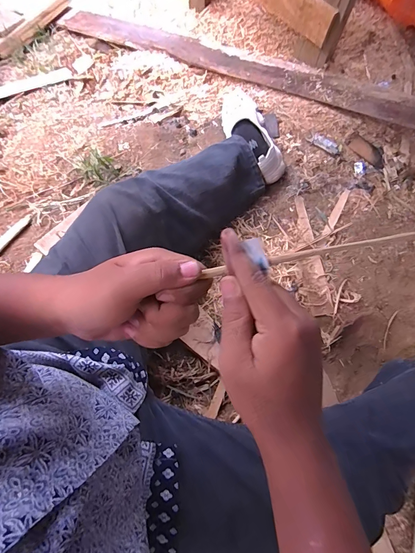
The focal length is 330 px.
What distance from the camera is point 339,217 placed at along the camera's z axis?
84.7 centimetres

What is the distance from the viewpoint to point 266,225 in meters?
0.834

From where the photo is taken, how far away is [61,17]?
4.746 feet

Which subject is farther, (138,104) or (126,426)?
(138,104)

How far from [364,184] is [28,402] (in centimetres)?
91.1

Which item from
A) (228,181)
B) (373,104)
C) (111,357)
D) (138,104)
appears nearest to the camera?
(111,357)

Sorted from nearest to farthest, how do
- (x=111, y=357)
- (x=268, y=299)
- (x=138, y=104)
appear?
1. (x=268, y=299)
2. (x=111, y=357)
3. (x=138, y=104)

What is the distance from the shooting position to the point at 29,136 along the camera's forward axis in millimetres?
1069

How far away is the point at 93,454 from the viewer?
31.9cm

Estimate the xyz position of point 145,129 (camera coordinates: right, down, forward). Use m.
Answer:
(-0.198, -0.474, 1.067)

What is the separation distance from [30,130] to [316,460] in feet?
4.114

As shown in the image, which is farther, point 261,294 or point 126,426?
point 126,426

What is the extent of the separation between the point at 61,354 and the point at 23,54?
1486 mm

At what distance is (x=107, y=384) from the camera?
0.458 m

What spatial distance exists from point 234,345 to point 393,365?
2.047ft

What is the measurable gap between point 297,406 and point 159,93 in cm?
126.9

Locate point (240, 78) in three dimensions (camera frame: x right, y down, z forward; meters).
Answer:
(0.113, -0.669, 1.101)

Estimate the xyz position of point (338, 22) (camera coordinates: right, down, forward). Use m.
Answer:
(0.375, -0.722, 0.916)

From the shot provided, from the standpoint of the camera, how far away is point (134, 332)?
10.97 inches

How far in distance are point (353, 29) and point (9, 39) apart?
4.336 ft

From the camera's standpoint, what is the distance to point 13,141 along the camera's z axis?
3.426ft

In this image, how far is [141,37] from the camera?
1.297m

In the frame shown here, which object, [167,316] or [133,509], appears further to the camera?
[133,509]
